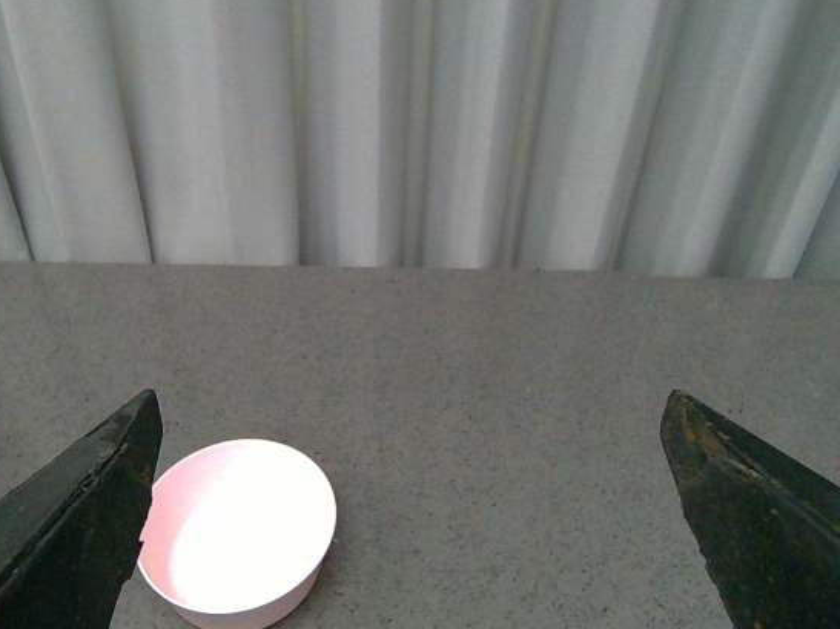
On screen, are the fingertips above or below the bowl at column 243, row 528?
Above.
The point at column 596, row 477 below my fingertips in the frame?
Yes.
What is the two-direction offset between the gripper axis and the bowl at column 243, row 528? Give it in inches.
Left: 3.2 in and down: 11.5 in.
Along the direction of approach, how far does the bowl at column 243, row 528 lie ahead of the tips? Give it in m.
0.195 m.
